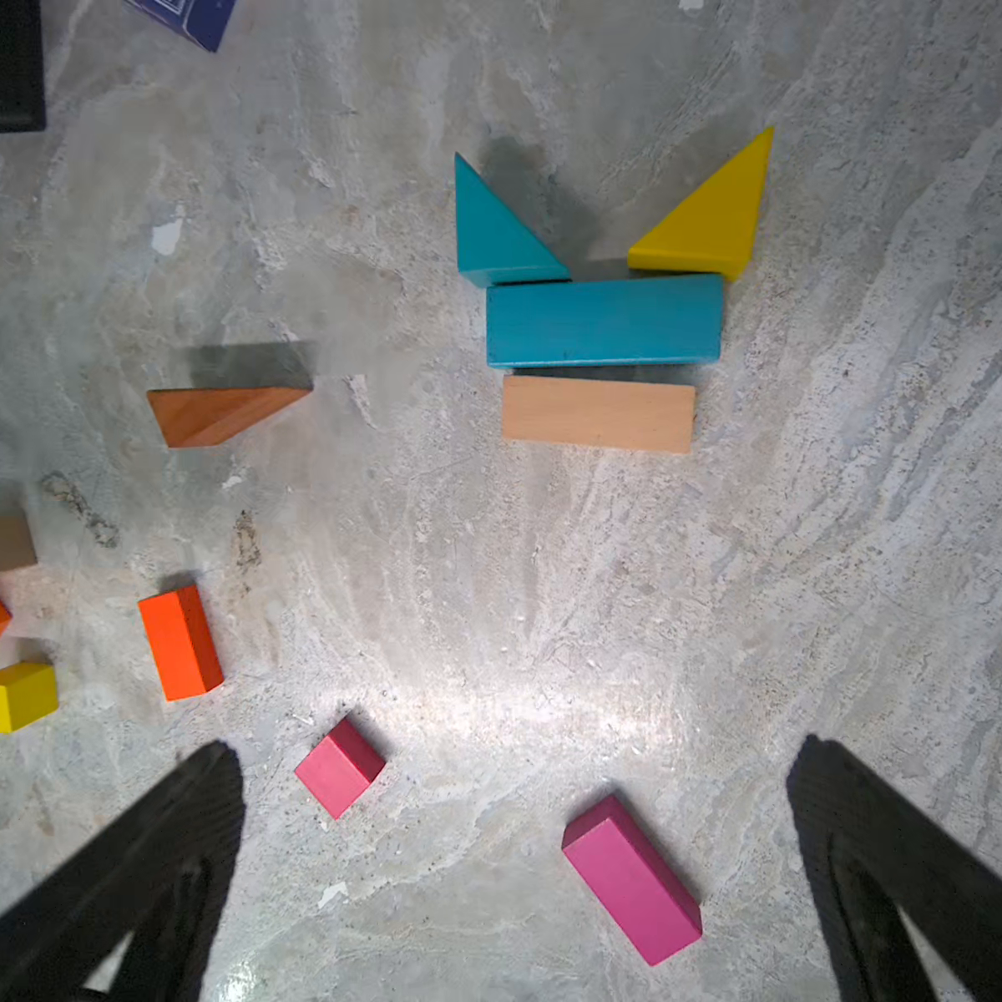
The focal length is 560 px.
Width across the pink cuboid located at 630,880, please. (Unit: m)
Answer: roughly 0.031 metres
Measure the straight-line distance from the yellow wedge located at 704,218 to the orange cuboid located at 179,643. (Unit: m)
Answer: Best guess: 0.289 metres.
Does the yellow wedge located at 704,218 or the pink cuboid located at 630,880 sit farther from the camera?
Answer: The pink cuboid.
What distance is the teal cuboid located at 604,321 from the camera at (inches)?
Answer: 8.5 inches or so.
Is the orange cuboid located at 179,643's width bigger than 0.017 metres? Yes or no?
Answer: Yes.
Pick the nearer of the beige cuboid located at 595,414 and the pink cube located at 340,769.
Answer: That's the beige cuboid.
